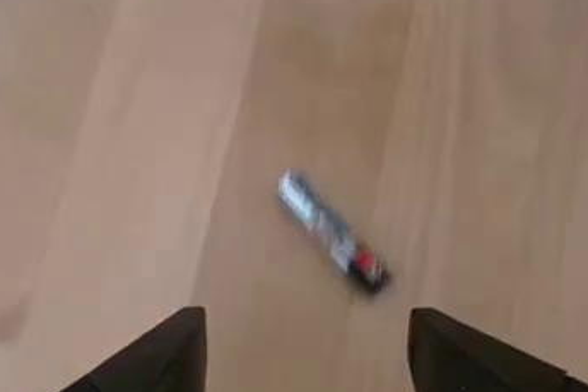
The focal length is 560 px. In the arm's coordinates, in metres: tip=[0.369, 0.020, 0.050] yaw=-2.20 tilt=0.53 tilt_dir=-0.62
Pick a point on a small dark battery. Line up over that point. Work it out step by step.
Small dark battery: pixel (354, 257)
Where the gripper would land: (305, 334)
Offset right in the image ≈ 0.014 m
Offset up in the image ≈ 0.023 m
Image right, in the arm's axes = (cos(yaw), sin(yaw)) = (cos(-2.20), sin(-2.20)) = (-0.589, -0.808)
Image up, in the arm's axes = (-sin(yaw), cos(yaw)) = (0.808, -0.589)
Move = offset right × image right + offset up × image up = 0.014 × (-0.589, -0.808) + 0.023 × (0.808, -0.589) = (0.010, -0.025) m
Target = tip + move = (0.369, 0.020) + (0.010, -0.025) = (0.379, -0.005) m
Length of the move = √(0.010² + (-0.025)²) = 0.027 m
Already lined up (within 0.02 m)? 0.027 ≥ 0.02, so no
